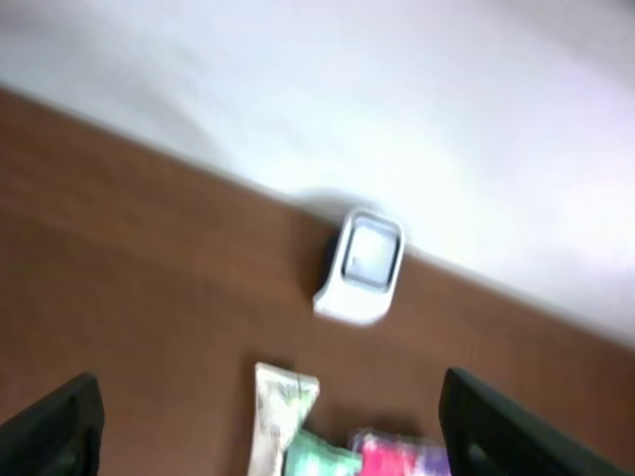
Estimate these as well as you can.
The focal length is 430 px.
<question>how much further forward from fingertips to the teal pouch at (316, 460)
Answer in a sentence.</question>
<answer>To be level with the teal pouch at (316, 460), the gripper must still advance 246 mm.</answer>
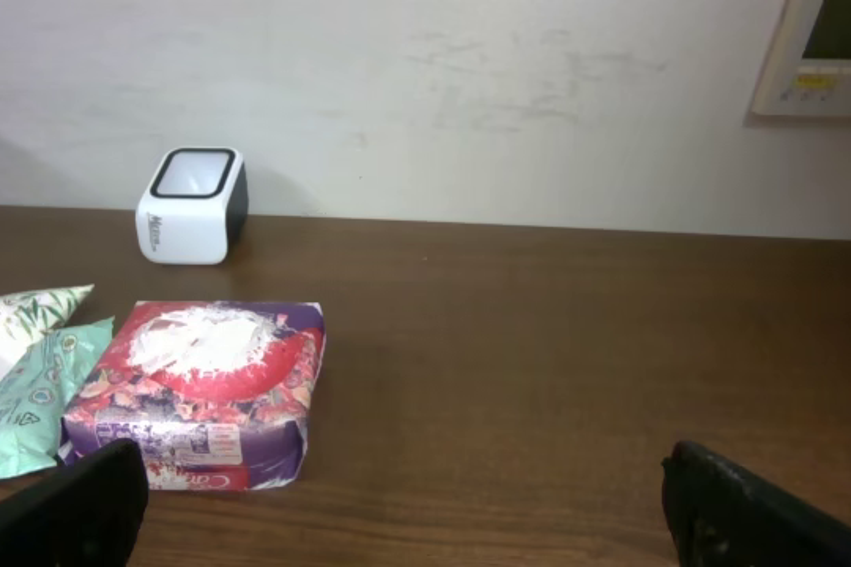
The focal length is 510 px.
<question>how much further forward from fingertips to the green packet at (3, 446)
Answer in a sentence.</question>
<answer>To be level with the green packet at (3, 446), the gripper must still advance 137 mm.</answer>
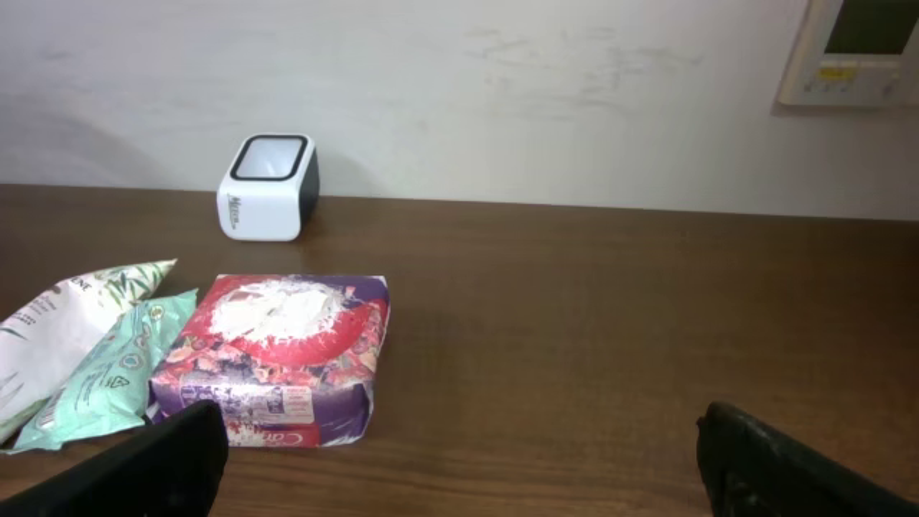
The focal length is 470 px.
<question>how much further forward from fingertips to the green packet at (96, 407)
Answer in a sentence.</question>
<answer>To be level with the green packet at (96, 407), the gripper must still advance 138 mm.</answer>
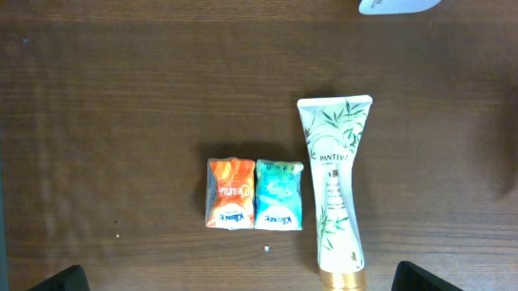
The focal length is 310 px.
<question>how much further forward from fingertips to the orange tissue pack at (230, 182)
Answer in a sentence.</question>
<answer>To be level with the orange tissue pack at (230, 182), the gripper must still advance 218 mm.</answer>
